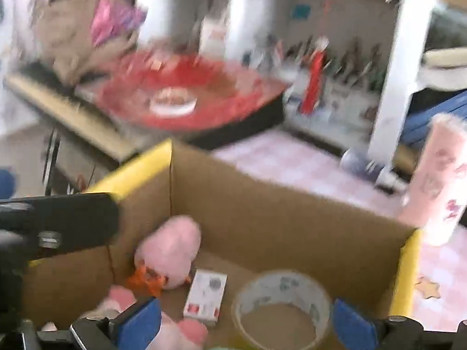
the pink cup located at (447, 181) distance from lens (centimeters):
36.1
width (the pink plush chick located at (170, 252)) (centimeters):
4.7
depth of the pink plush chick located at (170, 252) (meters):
0.297
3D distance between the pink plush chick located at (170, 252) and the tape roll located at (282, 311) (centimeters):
11.8
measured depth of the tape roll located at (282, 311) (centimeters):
31.6
